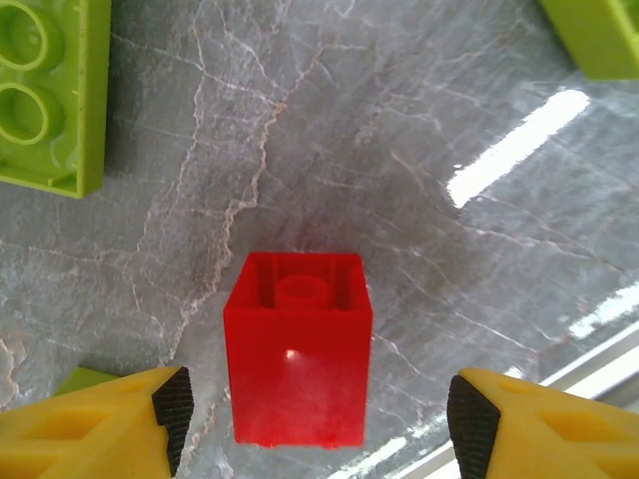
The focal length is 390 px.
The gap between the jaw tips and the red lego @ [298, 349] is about 1.5 cm.
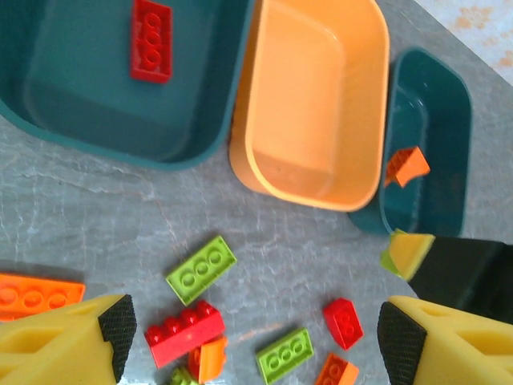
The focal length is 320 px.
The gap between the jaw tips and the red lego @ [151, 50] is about 25.1 cm.
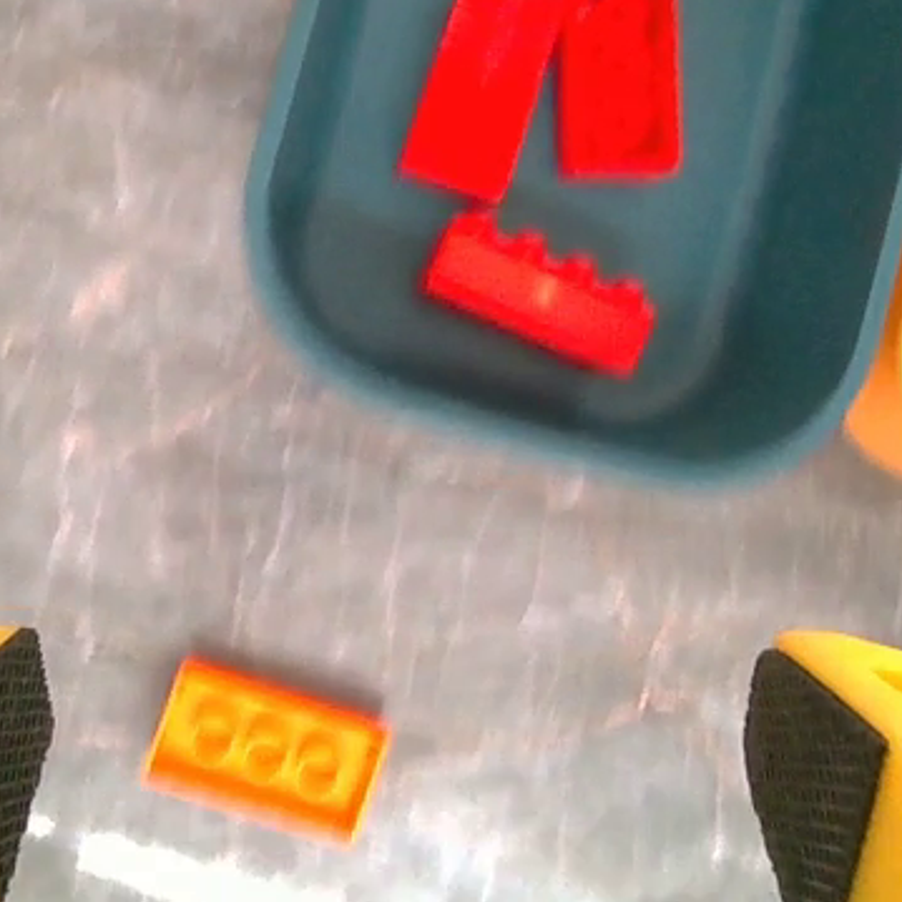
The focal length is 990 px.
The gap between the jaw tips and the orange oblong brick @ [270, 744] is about 21.2 cm.
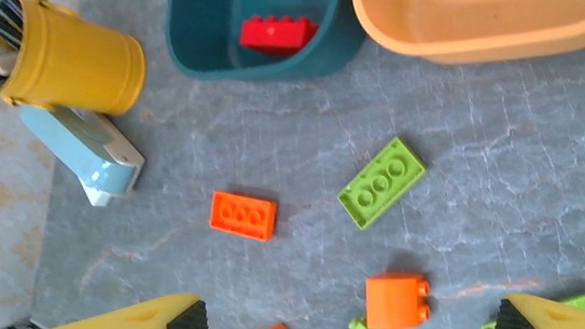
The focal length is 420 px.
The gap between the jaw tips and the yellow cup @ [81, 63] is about 41.8 cm.
